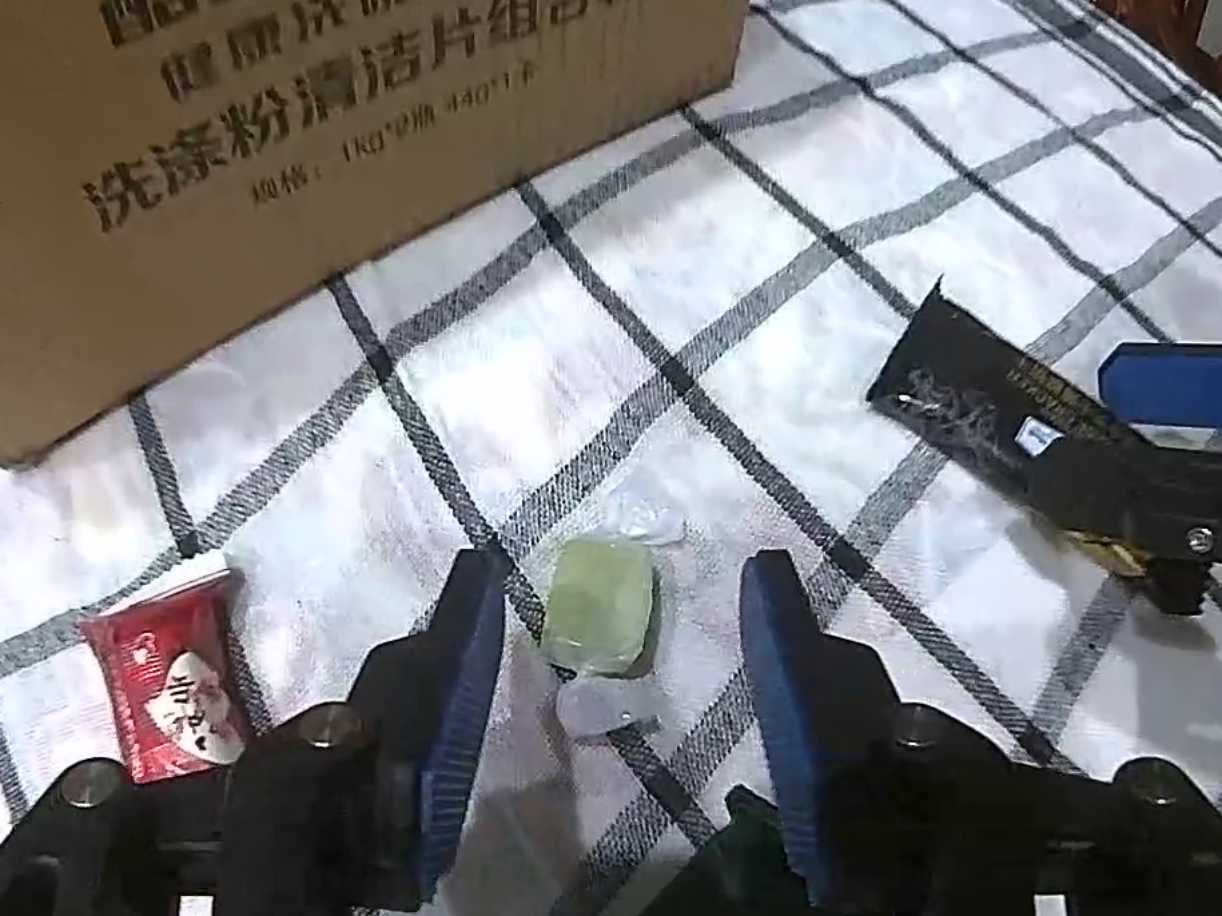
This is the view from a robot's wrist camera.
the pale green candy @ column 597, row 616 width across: 0.8 in
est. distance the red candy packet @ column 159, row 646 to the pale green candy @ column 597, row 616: 3.1 in
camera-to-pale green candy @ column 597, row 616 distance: 5.6 in
